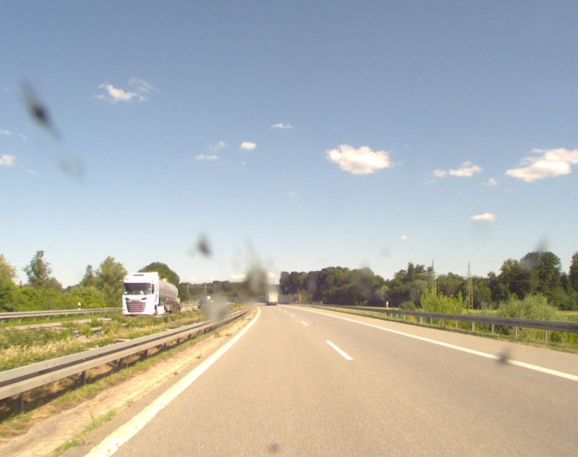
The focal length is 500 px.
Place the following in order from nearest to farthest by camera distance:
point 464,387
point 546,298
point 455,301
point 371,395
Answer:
point 371,395 < point 464,387 < point 546,298 < point 455,301

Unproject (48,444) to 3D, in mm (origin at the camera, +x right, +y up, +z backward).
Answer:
(-2636, -2317, -5165)

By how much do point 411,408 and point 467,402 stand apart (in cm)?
89

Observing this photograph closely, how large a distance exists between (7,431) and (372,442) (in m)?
4.12

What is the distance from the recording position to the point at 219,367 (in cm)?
1117

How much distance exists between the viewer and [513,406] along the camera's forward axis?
21.9 ft

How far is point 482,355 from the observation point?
12654 mm

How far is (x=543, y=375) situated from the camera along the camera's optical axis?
9260mm

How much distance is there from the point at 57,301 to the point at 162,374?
38201 millimetres

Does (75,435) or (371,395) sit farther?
(371,395)

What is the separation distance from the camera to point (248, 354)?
13947 mm

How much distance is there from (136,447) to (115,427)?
873 millimetres

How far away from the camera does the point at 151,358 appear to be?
11457 mm

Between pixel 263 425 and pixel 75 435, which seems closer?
pixel 75 435

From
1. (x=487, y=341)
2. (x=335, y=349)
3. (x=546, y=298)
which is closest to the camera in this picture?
(x=335, y=349)

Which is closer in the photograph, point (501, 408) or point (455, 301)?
point (501, 408)

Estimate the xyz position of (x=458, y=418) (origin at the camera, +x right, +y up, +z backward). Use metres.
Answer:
(2.09, -2.32, -6.01)

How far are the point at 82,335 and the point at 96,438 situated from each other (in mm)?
4413

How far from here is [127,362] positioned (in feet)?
35.9

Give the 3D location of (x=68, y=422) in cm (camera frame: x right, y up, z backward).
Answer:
(-297, -255, -639)

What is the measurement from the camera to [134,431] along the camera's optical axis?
5594 millimetres

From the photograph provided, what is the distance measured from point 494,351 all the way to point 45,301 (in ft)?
132

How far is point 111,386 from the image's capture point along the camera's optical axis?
8.65 m
